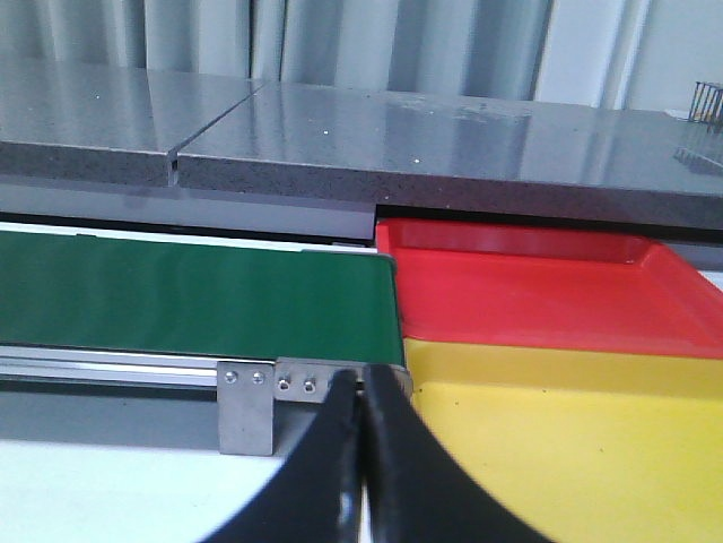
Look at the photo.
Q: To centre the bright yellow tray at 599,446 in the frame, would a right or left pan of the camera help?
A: right
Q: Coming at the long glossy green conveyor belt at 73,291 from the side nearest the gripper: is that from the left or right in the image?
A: right
